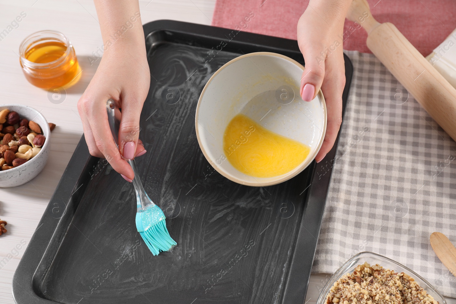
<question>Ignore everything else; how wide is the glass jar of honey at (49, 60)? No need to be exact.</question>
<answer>Approx. 0.07 m</answer>
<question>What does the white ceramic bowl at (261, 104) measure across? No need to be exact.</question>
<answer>Approx. 0.14 m</answer>
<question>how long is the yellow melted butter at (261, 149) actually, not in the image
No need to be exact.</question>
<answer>Approx. 0.09 m</answer>
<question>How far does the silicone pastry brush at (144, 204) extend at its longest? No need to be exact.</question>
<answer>Approx. 0.16 m</answer>
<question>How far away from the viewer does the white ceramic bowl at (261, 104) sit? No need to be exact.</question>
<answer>Approx. 0.56 m</answer>
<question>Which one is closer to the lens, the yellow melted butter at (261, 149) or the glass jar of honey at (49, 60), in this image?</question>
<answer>The yellow melted butter</answer>
